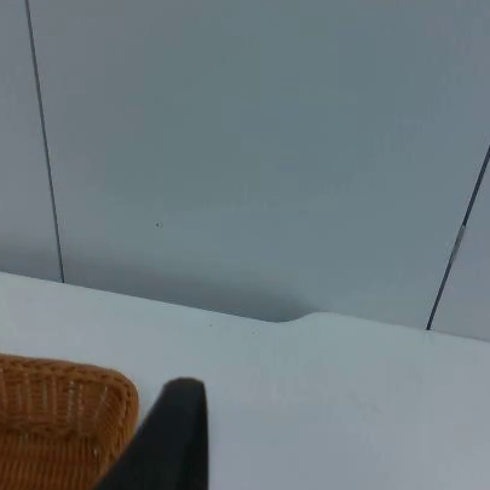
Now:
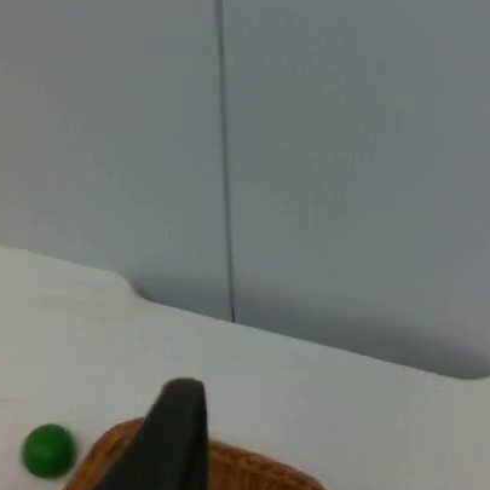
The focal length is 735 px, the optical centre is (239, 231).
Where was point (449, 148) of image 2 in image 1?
[250, 106]
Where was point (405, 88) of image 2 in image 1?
[208, 49]
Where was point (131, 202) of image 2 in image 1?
out of view
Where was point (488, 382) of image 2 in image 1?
[296, 322]
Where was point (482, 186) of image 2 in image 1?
[281, 141]
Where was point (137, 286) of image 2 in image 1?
out of view
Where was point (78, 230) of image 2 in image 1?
out of view
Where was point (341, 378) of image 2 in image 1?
[165, 327]
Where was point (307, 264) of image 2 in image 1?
[130, 221]
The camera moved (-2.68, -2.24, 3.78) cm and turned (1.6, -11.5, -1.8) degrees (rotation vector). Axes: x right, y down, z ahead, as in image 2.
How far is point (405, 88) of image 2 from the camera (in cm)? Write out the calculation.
In image 1: (208, 49)
Lens distortion: small
With the camera's turn undone = (208, 49) rotated by (-1.6, 11.5, 1.8) degrees = (362, 70)
Parallax in x = 362 - 405 = -43 px
Pixels from centre = 362 - 239 = 123 px
Depth = (focal length · move right - pixels from centre · move ahead) / parallax = (735 · (-2.68) - 123 · 3.78) / (-43) = (-1969.8 - 464.94) / (-43) = -2434.74 / (-43) = 56.6 cm
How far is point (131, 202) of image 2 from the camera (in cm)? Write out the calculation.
In image 1: out of view, so can't triangulate
Estimated depth ≈ 77.4 cm
